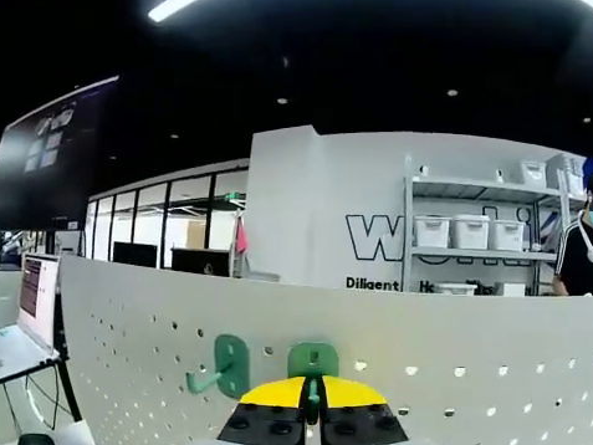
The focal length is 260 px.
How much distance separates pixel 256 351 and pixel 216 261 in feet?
10.509

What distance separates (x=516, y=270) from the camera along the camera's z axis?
6.234ft

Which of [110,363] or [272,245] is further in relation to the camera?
[272,245]

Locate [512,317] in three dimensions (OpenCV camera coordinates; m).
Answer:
(0.107, 0.043, 0.091)

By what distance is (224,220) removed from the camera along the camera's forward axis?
3.709m

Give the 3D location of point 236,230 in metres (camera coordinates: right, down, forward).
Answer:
(-0.617, 0.077, 2.681)

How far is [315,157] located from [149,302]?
2.742m

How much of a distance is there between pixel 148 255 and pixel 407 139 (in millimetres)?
3110

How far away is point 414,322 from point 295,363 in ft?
0.200

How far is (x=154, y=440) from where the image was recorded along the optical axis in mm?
164

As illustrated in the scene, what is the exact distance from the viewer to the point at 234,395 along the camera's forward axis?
0.452 feet

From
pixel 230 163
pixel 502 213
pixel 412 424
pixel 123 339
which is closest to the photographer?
pixel 412 424

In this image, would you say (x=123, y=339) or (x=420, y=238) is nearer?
(x=123, y=339)

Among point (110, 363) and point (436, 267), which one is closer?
point (110, 363)

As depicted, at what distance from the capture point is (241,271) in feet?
8.869

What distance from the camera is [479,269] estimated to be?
205.3 cm

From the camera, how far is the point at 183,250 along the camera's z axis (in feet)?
11.606

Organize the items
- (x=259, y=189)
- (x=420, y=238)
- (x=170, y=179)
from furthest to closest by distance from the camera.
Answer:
(x=170, y=179)
(x=259, y=189)
(x=420, y=238)

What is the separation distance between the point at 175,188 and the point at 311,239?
2.749 meters

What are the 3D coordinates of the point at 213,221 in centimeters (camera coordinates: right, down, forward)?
(-123.5, -2.8, 378.2)

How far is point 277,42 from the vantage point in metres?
1.915

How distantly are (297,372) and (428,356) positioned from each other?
65 mm

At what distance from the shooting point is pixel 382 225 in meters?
2.463
